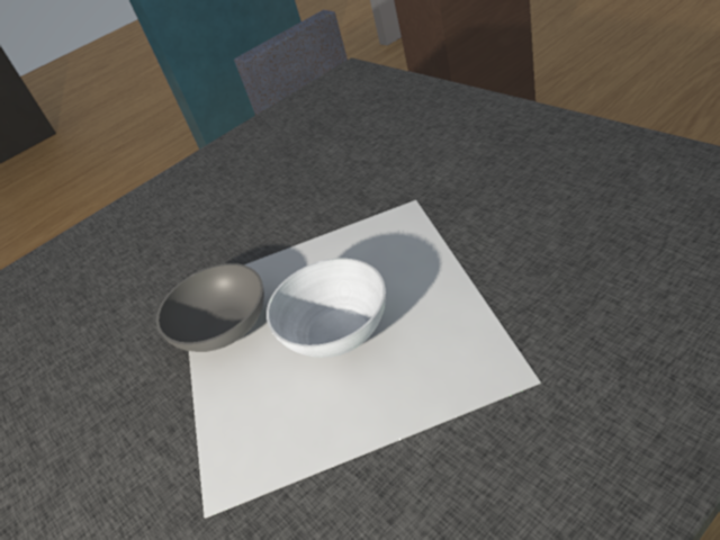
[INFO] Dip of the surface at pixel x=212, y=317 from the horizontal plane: 1 degree
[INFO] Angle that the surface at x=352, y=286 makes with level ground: 55 degrees
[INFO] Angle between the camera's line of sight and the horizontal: 40 degrees
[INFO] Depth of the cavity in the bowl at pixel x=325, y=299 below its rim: 4.6 cm
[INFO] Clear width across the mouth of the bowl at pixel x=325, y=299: 11.7 cm
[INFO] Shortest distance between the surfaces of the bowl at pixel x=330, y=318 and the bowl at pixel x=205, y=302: 2.1 cm
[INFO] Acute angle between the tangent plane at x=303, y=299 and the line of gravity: 35 degrees
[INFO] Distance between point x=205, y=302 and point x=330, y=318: 16.1 cm
